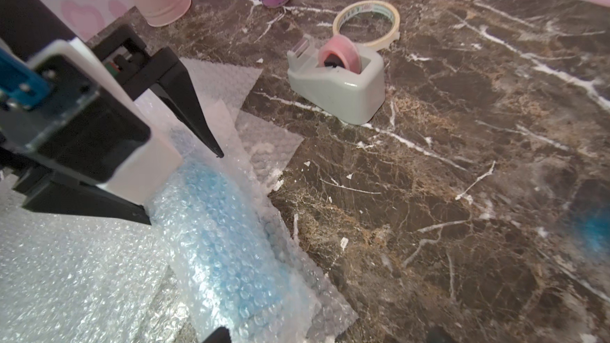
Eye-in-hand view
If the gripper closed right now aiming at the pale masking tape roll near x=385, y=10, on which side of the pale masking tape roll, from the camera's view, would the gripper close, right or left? Left
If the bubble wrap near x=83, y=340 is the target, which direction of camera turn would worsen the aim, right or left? Right
